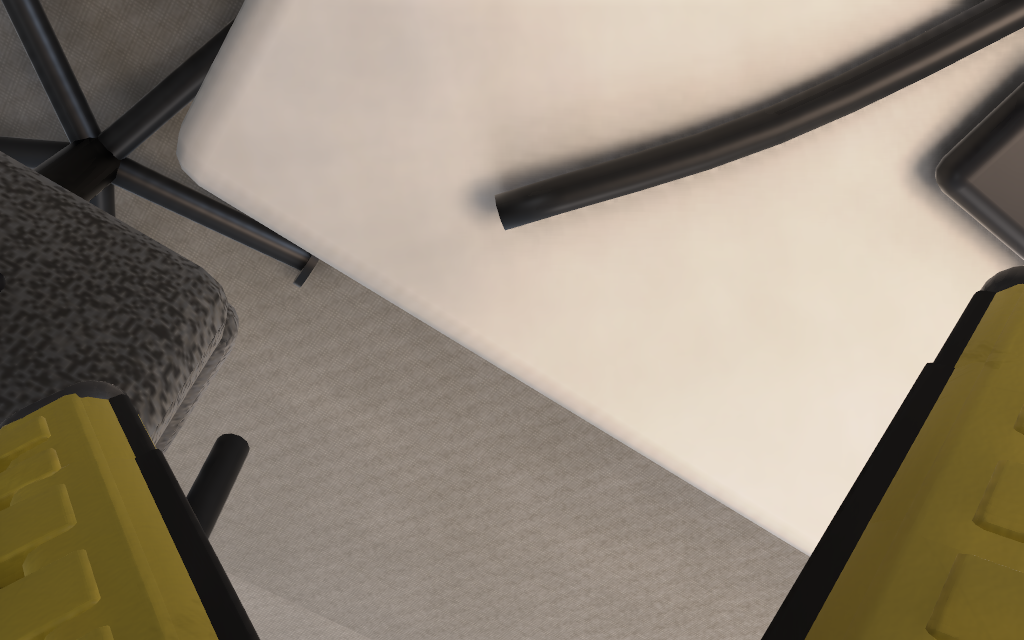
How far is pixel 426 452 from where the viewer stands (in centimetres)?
121.4

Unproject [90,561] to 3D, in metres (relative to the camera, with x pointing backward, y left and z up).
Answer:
(-0.082, 0.043, -0.024)

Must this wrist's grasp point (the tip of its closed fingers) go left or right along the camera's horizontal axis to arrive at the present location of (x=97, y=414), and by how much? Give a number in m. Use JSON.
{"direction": "left", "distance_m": 0.059}

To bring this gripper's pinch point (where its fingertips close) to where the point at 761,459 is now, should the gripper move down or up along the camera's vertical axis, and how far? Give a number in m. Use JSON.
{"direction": "down", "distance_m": 0.031}

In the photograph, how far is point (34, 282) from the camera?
0.378 metres

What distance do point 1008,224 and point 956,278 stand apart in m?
0.025

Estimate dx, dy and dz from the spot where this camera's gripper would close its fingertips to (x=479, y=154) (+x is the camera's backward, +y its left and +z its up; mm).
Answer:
(-92, 12, 56)

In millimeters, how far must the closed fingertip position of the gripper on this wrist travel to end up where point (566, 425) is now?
1072

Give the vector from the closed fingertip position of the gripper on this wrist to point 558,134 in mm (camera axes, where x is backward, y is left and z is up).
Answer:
(-88, -8, 61)

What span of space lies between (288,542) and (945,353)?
1350 millimetres

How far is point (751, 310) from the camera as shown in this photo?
231 mm

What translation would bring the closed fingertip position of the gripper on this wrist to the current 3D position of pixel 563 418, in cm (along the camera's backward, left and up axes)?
(-105.4, -7.0, -12.8)

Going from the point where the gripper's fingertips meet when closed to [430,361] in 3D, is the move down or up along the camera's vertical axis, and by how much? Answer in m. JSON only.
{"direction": "down", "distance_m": 0.044}

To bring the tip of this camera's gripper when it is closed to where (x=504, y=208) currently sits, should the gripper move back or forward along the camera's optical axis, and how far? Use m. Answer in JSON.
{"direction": "forward", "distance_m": 0.087}

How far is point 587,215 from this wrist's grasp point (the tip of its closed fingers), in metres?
0.109

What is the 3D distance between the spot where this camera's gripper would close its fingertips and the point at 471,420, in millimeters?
1072

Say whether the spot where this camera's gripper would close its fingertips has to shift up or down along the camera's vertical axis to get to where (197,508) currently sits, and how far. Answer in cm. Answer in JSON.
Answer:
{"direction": "down", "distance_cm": 11.3}

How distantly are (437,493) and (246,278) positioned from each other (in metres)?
0.441

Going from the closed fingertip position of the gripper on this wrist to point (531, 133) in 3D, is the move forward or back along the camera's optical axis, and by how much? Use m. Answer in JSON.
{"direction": "forward", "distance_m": 0.088}

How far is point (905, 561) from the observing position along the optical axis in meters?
0.066
